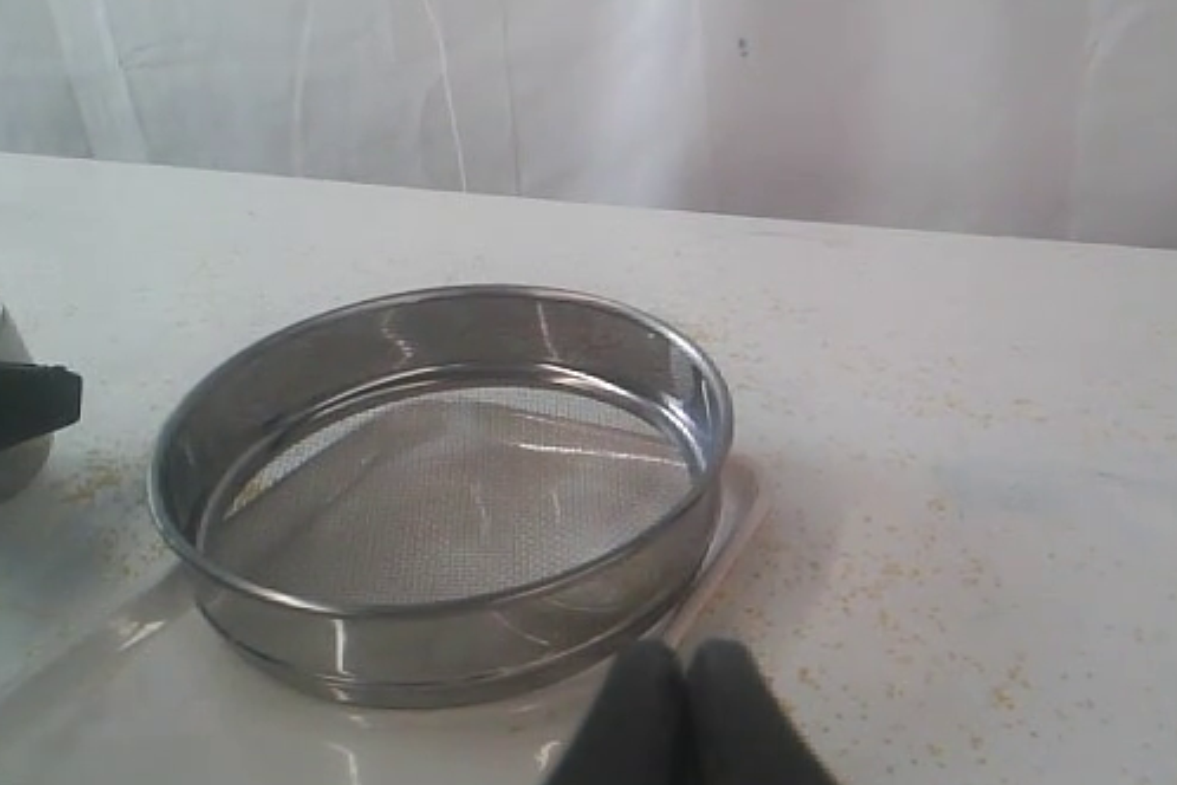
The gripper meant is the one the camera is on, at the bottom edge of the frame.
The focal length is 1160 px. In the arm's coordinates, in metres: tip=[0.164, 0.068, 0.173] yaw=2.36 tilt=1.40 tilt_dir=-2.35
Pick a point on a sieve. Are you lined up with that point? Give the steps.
Sieve: pixel (436, 495)
Going straight down, the gripper lands: below the picture
Gap right in the picture ≈ -0.095 m
Gap up in the picture ≈ 0.311 m
Picture right, in the arm's axes = (cos(yaw), sin(yaw)) = (cos(2.36), sin(2.36)) = (-0.710, 0.704)
Picture up, in the arm's axes = (-sin(yaw), cos(yaw)) = (-0.704, -0.710)
Move = gap right × picture right + gap up × picture up = -0.095 × (-0.710, 0.704) + 0.311 × (-0.704, -0.710) = (-0.151, -0.288) m
Target = tip + move = (0.164, 0.068) + (-0.151, -0.288) = (0.013, -0.220) m
Distance to move = √((-0.151)² + (-0.288)²) = 0.325 m
Lined up (within 0.02 m)? 0.325 ≥ 0.02, so no
